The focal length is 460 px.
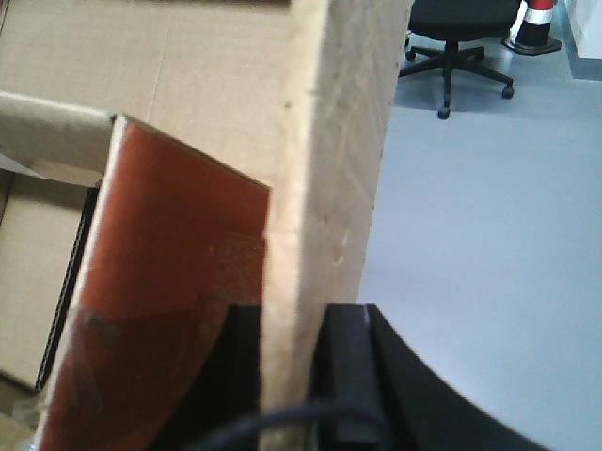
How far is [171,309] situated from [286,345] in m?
0.111

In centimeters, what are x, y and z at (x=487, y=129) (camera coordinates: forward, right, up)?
(143.1, 57.0, 24.9)

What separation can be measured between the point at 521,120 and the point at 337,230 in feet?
4.852

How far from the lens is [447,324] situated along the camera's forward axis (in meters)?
1.096

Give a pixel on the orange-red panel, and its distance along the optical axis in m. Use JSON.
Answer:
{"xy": [161, 282], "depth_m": 0.176}

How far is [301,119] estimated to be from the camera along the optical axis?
0.099 meters

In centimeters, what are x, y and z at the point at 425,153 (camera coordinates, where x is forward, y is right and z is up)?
(132.0, 35.3, 16.2)

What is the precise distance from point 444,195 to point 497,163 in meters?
0.206

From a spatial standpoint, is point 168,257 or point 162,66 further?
point 162,66

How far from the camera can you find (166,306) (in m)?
0.182

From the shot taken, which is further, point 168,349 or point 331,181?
point 168,349

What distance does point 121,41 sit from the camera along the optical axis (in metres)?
0.328

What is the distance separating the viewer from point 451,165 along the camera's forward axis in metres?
1.240

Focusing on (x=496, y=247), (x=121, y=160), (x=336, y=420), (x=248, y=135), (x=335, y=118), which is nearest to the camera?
(x=336, y=420)

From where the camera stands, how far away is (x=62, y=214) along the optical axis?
31.8 centimetres

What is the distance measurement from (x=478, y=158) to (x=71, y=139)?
49.11 inches

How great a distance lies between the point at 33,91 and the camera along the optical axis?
345mm

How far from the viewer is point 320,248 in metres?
0.114
